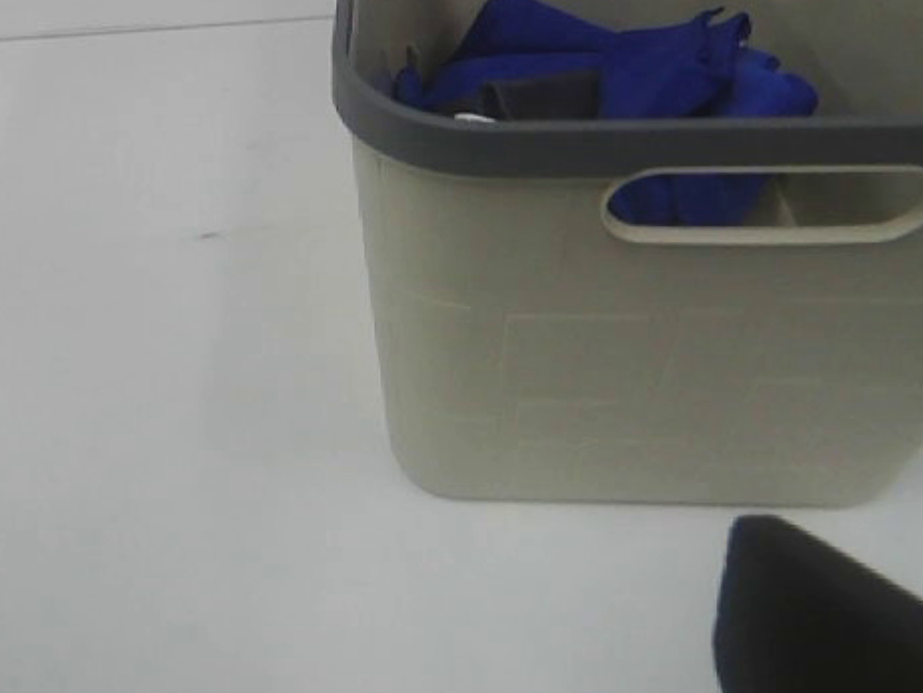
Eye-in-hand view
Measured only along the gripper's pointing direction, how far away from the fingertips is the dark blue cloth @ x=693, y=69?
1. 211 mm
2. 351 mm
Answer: 2.
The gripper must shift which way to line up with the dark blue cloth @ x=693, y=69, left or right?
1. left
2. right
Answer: 2.
